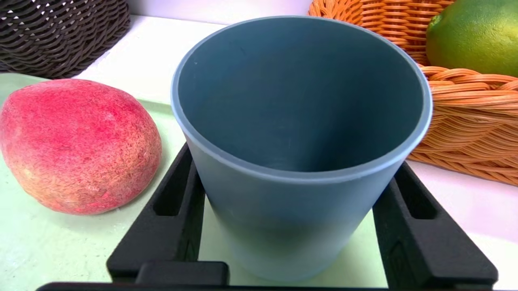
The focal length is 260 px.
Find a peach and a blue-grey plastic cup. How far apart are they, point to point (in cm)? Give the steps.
Peach: at (81, 144), depth ≈ 12.4 cm
Blue-grey plastic cup: at (301, 96), depth ≈ 11.8 cm
Gap across the image ≈ 10.6 cm
Depth gap = 12.4 - 11.8 = 0.6 cm
Straight-line distance = √(gap across the image² + depth gap²) = √(10.6² + 0.6²) = 10.6 cm
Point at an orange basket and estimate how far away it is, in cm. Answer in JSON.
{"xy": [468, 144], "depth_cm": 15.0}
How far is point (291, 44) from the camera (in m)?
0.10
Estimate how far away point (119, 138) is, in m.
0.13
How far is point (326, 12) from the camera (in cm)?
16.9
